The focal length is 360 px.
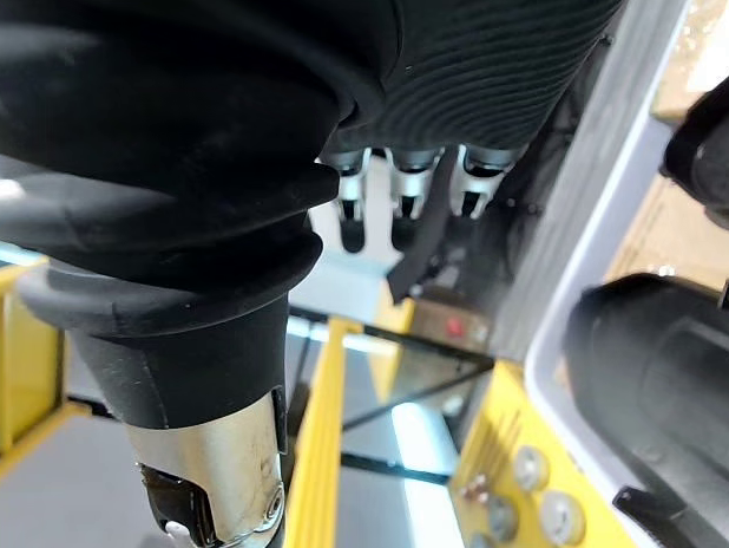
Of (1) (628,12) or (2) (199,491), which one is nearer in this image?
(2) (199,491)

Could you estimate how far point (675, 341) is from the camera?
20.1 cm

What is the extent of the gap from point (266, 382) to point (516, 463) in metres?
0.88

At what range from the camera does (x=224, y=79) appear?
0.136 ft

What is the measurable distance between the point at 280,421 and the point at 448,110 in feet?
0.23

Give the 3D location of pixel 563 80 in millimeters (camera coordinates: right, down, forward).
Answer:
(41, -39, 75)

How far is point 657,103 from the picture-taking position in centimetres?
29.3

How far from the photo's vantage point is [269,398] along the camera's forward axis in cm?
6.4

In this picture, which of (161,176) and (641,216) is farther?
(641,216)

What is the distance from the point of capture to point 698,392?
0.18 metres

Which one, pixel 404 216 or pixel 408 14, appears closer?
pixel 408 14

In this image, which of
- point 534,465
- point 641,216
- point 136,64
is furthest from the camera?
point 534,465

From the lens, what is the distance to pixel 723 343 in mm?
177

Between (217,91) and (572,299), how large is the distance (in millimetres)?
402

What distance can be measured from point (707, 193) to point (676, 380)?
0.11 m

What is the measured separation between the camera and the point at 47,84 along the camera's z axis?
0.118 ft

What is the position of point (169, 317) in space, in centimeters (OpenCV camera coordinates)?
(-2.7, 0.6, 4.8)

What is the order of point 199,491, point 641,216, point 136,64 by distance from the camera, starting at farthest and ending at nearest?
point 641,216, point 199,491, point 136,64

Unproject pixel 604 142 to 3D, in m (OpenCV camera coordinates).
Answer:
(0.747, -0.406, 1.135)

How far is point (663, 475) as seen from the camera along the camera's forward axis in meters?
0.18

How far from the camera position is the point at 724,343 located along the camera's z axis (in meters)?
0.18

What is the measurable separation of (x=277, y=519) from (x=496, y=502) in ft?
3.00
